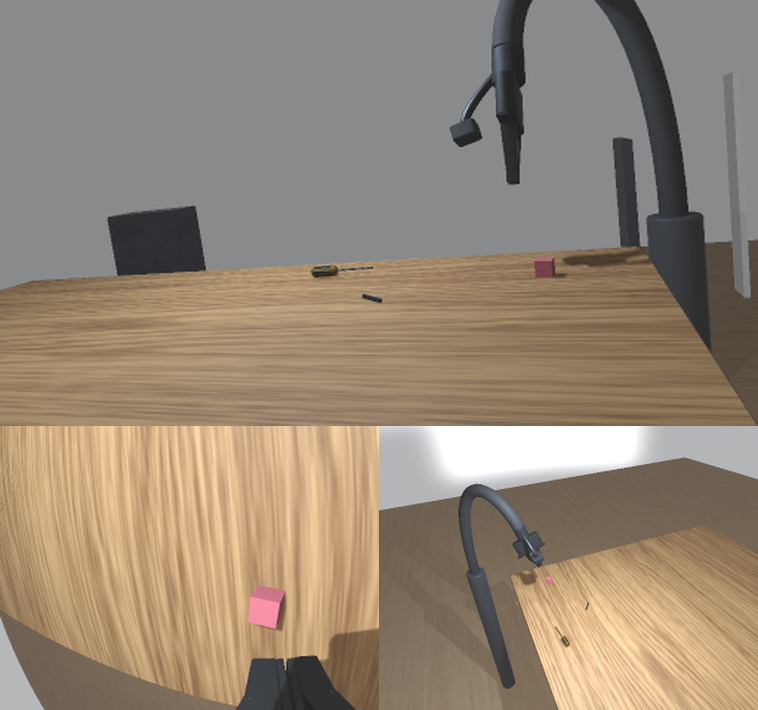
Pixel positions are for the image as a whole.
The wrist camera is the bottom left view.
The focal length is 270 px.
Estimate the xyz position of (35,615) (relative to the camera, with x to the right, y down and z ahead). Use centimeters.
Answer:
(-31.2, 9.6, 47.4)

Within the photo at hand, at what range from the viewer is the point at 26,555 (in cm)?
42.1

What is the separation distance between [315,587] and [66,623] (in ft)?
1.238

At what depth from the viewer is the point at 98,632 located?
358 millimetres

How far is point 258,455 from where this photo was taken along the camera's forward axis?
0.588ft

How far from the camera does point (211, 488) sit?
207mm

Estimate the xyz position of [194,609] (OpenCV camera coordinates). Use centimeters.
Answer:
(0.4, 4.0, 25.5)

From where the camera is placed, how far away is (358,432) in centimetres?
13.7

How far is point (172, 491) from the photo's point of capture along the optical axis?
0.227 metres

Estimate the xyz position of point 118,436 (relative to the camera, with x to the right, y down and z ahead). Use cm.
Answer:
(-7.5, -12.9, 24.0)

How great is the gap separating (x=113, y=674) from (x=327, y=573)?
229.8 centimetres

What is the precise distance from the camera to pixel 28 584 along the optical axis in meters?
0.448

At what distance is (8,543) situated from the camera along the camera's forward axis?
0.459 metres

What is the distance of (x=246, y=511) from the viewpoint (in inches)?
7.80
